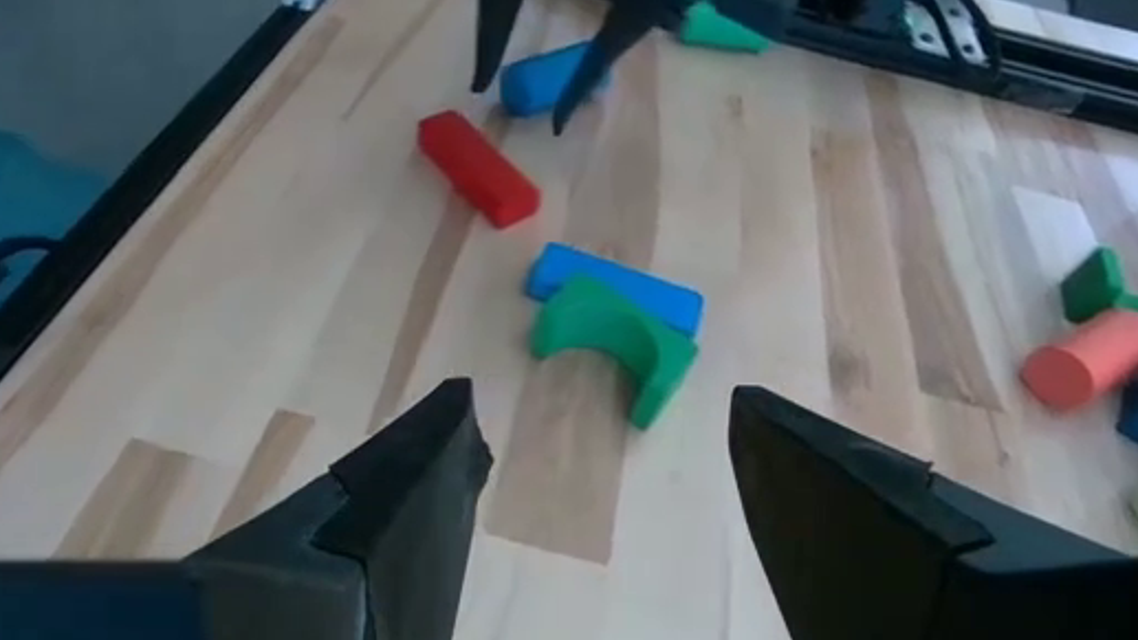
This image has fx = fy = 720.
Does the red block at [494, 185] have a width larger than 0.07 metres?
no
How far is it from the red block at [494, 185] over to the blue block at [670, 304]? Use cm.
Looks like 10.5 centimetres.
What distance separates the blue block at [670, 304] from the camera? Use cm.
About 31.5 centimetres.
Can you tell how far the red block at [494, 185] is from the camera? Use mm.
About 351 millimetres.
